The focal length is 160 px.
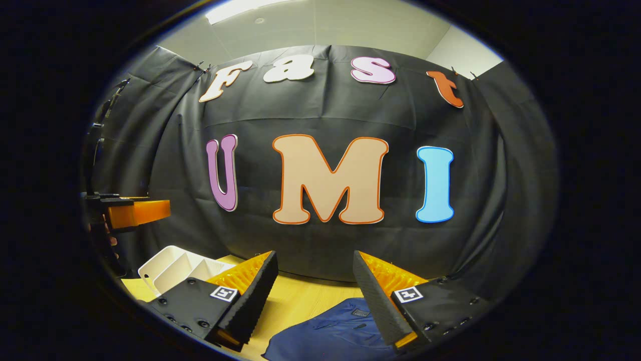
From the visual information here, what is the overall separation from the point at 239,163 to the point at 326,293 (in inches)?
24.51

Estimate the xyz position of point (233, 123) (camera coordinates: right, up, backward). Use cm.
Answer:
(-32.6, 25.8, -48.4)

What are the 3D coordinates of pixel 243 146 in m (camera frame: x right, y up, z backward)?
(-0.269, 0.152, -0.488)

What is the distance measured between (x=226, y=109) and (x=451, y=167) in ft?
2.885

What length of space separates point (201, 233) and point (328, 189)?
702mm

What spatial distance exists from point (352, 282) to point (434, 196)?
50.4cm

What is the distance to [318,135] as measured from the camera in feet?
1.538

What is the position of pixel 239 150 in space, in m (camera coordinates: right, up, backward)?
(-0.282, 0.135, -0.488)

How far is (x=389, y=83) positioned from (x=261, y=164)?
58.0cm

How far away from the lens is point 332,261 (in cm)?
50.1

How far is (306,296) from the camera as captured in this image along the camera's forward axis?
449mm

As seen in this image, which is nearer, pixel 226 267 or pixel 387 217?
pixel 226 267

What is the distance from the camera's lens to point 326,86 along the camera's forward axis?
484 mm

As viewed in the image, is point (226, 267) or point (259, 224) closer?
point (226, 267)

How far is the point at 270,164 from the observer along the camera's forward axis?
484 millimetres

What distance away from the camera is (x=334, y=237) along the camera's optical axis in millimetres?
477

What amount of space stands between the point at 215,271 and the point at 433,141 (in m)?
0.829

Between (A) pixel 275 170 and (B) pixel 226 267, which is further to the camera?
(A) pixel 275 170

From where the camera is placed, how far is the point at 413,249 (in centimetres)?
44.7

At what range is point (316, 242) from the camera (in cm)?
49.1

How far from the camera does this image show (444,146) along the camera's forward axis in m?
0.426
